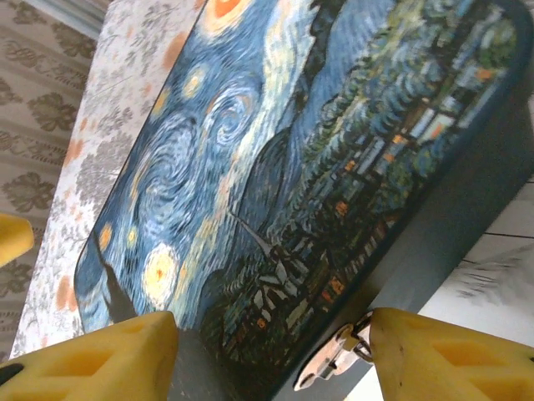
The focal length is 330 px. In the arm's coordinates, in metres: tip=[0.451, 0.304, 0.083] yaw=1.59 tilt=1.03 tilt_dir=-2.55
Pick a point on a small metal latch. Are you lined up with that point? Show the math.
Small metal latch: pixel (335, 361)
Spot straight below the gripper: (273, 324)
Error right in the image ≈ 0.013 m
Error up in the image ≈ -0.009 m
Image right, in the arm's axes = (cos(yaw), sin(yaw)) = (cos(1.59), sin(1.59)) = (-0.019, 1.000)
Image up, in the arm's axes = (-sin(yaw), cos(yaw)) = (-1.000, -0.019)
Move = error right * image right + error up * image up = 0.013 * (-0.019, 1.000) + (-0.009) * (-1.000, -0.019) = (0.009, 0.013) m
Target = tip + move = (0.451, 0.304) + (0.009, 0.013) = (0.460, 0.317) m
Distance to move = sqrt(0.009^2 + 0.013^2) = 0.016 m
Lined up (within 0.02 m)? 0.016 < 0.02, so yes
